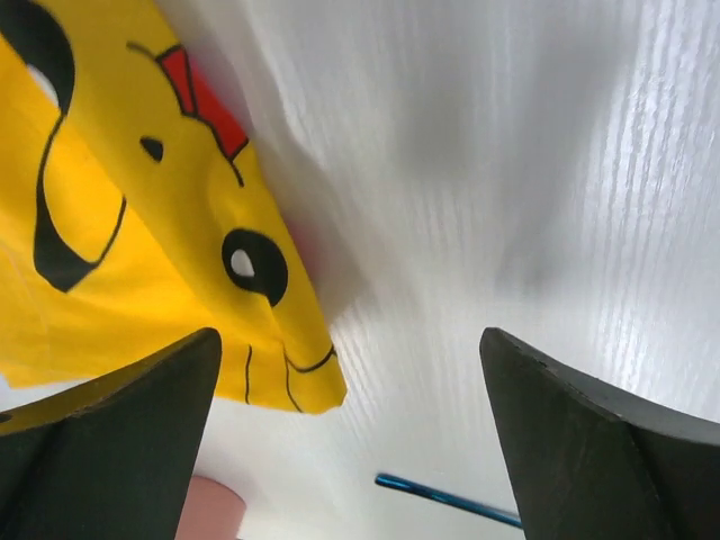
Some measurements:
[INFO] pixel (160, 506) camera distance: 103 mm.
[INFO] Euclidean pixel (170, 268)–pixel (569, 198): 156 mm.
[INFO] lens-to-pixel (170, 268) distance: 187 mm.
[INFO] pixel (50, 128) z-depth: 163 mm.
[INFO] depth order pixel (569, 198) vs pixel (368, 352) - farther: Pixel (368, 352).
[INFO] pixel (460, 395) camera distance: 201 mm.
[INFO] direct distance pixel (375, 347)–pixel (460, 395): 46 mm.
